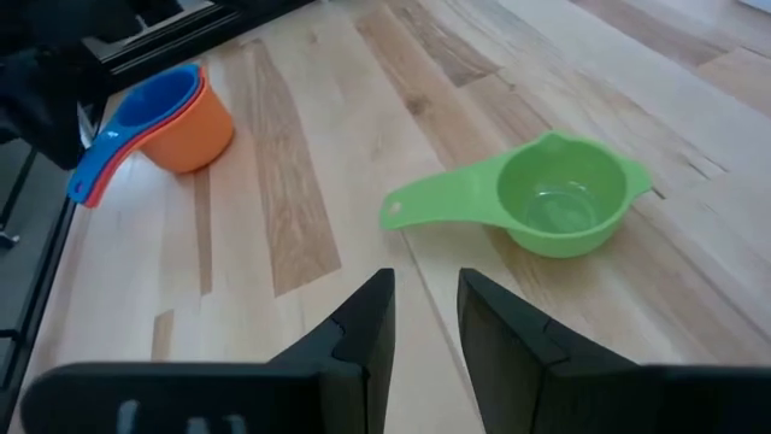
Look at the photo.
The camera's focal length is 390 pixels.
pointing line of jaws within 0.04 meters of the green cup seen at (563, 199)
No.

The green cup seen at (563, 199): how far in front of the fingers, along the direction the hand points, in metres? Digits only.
0.116

